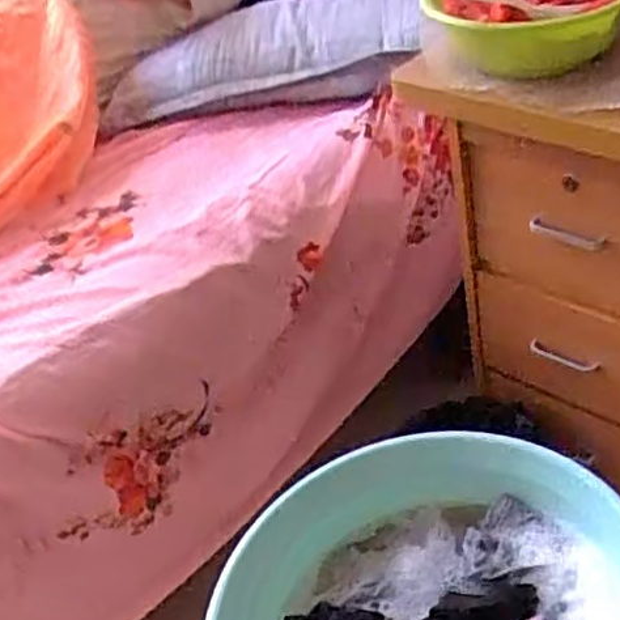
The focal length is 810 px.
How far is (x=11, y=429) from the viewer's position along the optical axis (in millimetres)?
907

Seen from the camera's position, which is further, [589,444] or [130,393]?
[589,444]

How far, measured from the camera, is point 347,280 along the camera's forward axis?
1.243 meters

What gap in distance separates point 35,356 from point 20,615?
1.014 feet

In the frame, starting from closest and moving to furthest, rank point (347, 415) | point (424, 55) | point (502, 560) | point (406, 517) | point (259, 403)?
point (502, 560) → point (406, 517) → point (424, 55) → point (259, 403) → point (347, 415)

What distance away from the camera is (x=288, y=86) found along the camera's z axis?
1440 millimetres

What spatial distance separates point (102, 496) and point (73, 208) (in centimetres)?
46.6

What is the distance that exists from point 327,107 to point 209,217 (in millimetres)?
415

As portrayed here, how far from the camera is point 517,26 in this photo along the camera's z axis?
0.862 meters

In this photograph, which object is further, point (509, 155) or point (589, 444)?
point (589, 444)

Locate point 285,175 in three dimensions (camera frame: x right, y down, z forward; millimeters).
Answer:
(-27, -190, 1226)

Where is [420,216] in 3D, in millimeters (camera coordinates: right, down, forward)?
(186, -150, 1337)

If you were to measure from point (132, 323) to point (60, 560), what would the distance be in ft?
0.978

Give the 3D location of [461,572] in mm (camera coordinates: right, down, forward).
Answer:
(133, 232, 681)

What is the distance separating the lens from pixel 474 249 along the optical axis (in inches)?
44.95

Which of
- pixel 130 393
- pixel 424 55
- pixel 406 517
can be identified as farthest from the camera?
pixel 130 393

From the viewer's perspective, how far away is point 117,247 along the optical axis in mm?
1138

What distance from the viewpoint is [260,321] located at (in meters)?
1.149

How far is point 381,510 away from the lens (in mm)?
745

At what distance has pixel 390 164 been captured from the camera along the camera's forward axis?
1292 millimetres

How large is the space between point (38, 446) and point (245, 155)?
574mm

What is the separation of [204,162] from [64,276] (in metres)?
0.318

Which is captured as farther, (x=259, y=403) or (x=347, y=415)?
(x=347, y=415)
